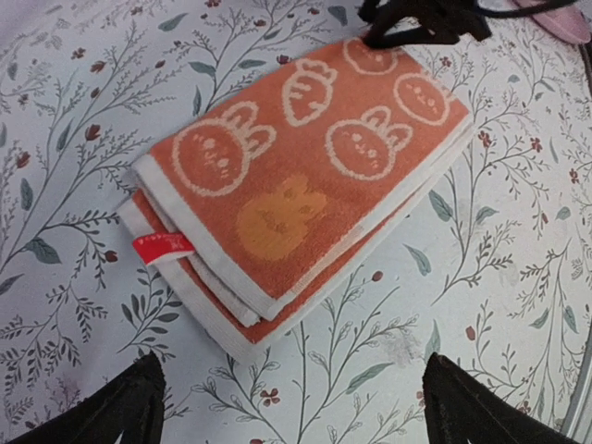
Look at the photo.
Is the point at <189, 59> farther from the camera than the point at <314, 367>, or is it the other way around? the point at <189, 59>
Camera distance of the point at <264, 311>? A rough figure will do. 0.17m
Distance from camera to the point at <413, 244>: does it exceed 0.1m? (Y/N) Y
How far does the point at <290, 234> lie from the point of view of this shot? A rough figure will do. 0.19m
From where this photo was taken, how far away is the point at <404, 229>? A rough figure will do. 0.21m
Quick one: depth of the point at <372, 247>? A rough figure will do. 0.20m
